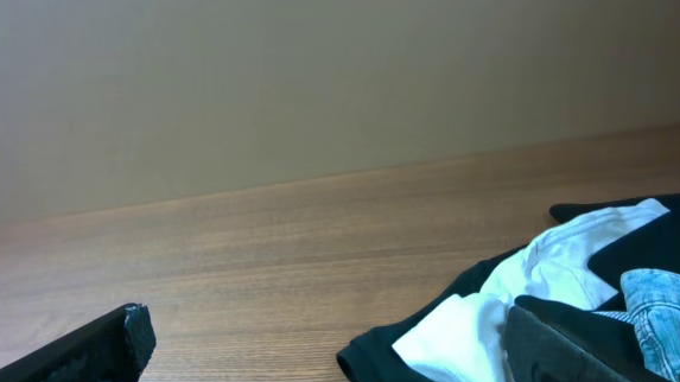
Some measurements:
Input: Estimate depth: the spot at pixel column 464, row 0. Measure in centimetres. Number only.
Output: 50.4
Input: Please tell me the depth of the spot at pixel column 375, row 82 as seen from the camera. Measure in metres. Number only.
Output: 0.564
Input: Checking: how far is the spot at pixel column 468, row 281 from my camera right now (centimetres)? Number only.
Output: 34.5
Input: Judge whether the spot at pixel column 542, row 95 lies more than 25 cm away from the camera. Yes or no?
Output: yes
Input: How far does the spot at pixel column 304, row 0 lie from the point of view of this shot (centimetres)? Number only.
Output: 51.6
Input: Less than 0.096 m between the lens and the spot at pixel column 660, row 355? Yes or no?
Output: no
